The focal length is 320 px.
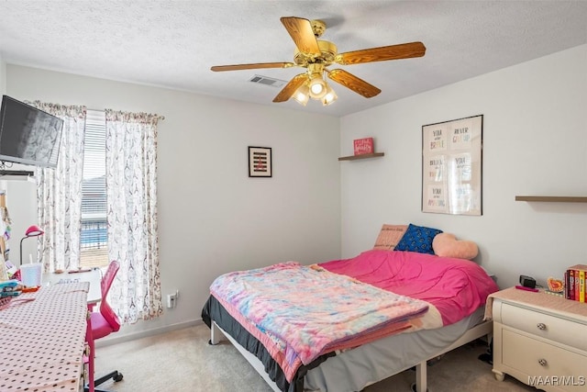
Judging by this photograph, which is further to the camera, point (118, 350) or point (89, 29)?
point (118, 350)

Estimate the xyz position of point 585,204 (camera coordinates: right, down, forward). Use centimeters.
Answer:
(224, 6, 245)

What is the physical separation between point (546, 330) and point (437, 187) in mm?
1653

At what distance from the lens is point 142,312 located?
3.22 meters

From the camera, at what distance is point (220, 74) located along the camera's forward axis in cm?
304

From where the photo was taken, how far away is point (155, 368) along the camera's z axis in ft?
8.78

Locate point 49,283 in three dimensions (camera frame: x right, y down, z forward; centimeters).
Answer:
(-173, 62, 227)

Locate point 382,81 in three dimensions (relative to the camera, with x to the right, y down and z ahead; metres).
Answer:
(0.90, -1.16, 3.24)

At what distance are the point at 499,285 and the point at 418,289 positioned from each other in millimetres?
891

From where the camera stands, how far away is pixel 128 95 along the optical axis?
10.5ft

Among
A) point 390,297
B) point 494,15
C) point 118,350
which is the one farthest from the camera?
point 118,350

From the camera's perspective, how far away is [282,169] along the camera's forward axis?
4.21 meters

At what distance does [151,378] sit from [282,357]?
132 centimetres

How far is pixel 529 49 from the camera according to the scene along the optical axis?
2.53 m

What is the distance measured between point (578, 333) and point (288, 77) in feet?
9.69

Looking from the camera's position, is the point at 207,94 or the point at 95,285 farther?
the point at 207,94

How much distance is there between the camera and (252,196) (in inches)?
156

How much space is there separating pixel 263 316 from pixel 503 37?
265cm

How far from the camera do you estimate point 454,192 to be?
3.34 meters

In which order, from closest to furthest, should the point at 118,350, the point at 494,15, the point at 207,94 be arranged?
the point at 494,15, the point at 118,350, the point at 207,94

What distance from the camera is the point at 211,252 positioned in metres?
3.67

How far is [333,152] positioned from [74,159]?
3146 mm

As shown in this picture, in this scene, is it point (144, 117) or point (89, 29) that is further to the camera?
point (144, 117)
